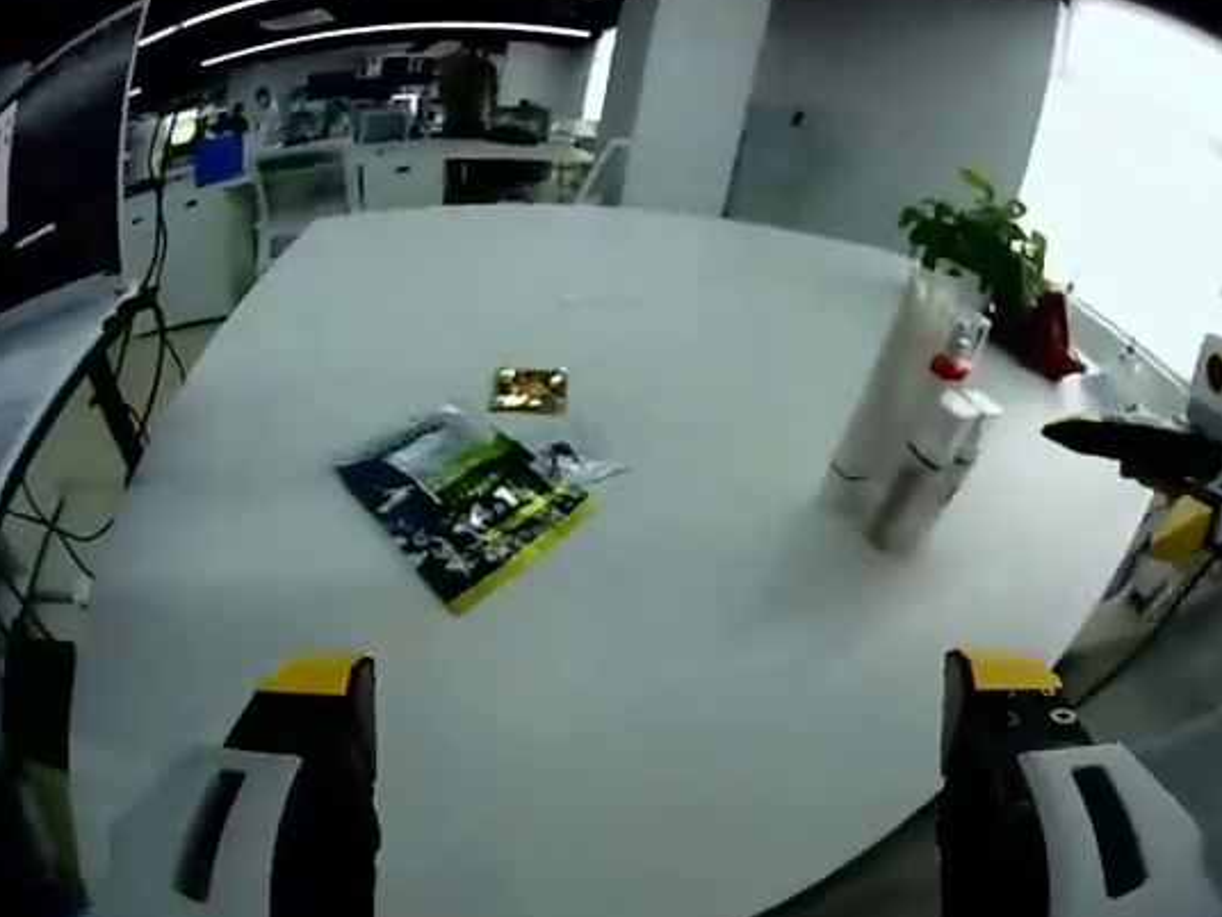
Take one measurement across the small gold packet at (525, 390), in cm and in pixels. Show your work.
True size ≈ 6.3 cm
Endpoints: (493, 390), (566, 390)
Size in pixels = 566 − 493 = 73 px
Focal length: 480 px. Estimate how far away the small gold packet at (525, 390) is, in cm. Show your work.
Distance = focal length × true size / size in pixels = 480 × 6.3 / 73 = 41.4 cm
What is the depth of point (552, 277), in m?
0.632
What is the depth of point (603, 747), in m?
0.189
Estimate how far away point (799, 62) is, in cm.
266.2
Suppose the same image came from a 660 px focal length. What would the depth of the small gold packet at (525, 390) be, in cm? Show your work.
Distance = focal length × true size / size in pixels = 660 × 6.3 / 73 = 57.0 cm
